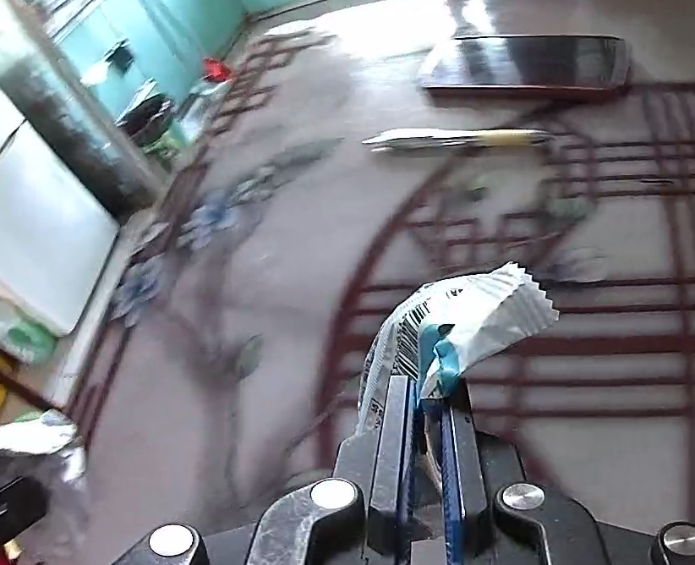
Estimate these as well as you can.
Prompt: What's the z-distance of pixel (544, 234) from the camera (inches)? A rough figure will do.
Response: Roughly 11in.

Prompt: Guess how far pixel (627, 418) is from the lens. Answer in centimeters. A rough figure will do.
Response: 21cm or so.

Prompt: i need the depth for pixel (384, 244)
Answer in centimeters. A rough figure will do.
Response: It's 34cm away.

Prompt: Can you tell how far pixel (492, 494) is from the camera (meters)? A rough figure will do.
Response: 0.08m.

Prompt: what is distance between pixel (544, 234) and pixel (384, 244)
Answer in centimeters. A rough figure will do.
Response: My estimate is 10cm.

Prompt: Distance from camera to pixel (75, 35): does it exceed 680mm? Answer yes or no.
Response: Yes.

